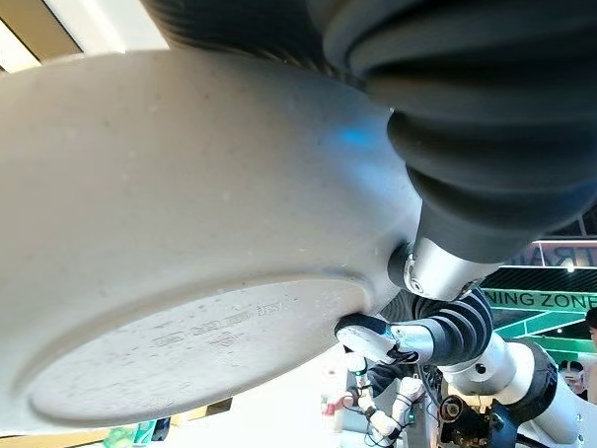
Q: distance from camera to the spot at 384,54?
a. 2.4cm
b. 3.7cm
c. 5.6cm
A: c
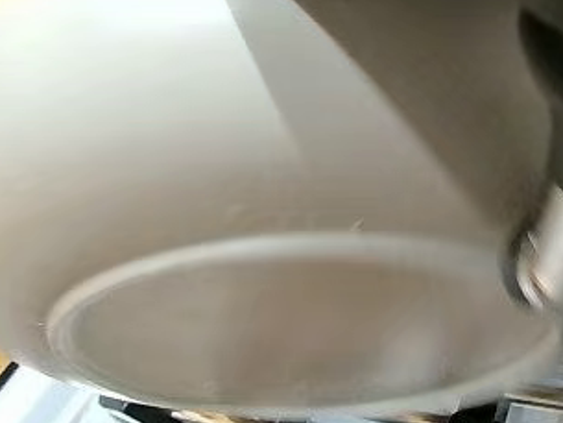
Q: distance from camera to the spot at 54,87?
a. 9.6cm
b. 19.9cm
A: a
